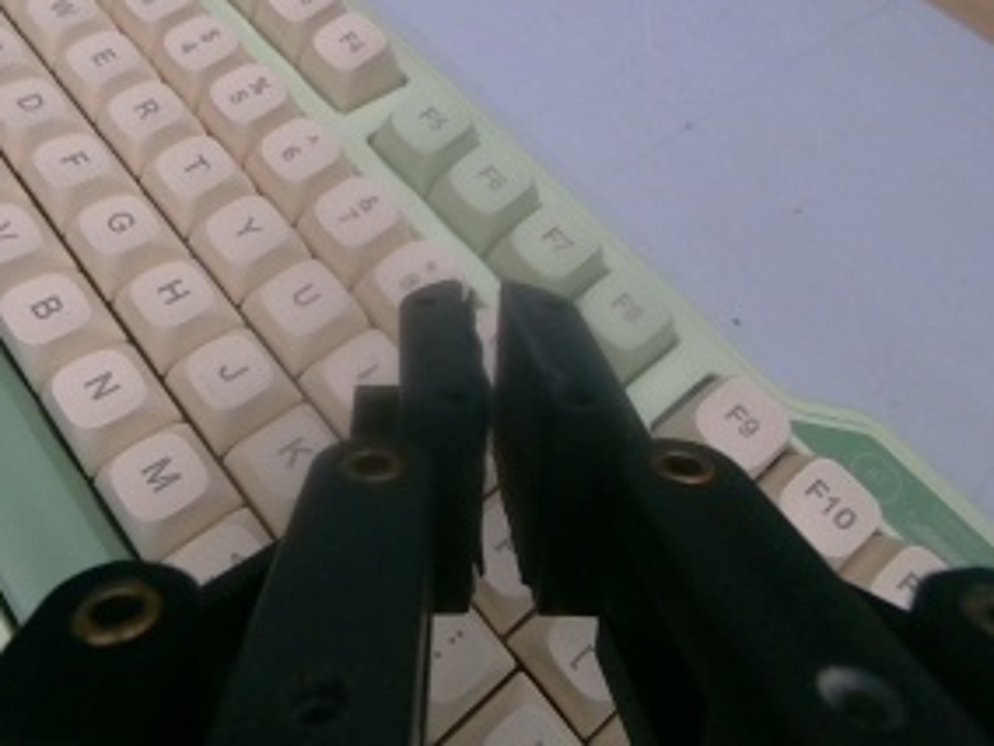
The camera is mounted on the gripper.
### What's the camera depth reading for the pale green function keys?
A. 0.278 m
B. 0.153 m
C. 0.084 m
B

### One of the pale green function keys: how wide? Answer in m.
0.017 m

